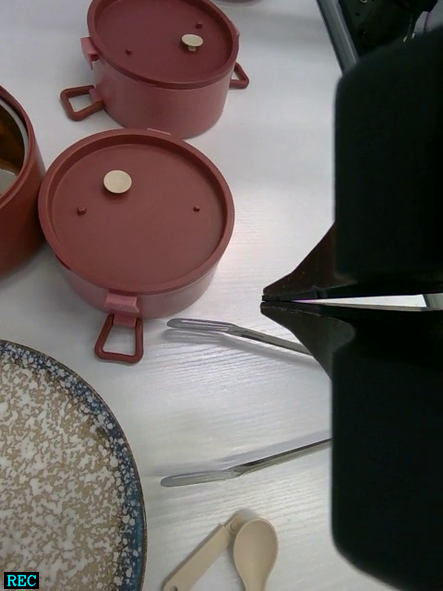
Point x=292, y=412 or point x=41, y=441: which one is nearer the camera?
point x=41, y=441
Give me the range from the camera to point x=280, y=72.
463 mm
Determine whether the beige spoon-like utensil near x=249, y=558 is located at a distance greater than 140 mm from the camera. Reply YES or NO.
YES
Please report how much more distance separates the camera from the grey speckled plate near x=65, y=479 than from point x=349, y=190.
218 mm
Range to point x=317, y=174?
414 mm
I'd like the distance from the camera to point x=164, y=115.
355 mm
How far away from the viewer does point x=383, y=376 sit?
31 mm
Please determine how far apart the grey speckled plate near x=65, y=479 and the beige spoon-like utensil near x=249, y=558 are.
145 mm
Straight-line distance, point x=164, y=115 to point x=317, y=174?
180 mm
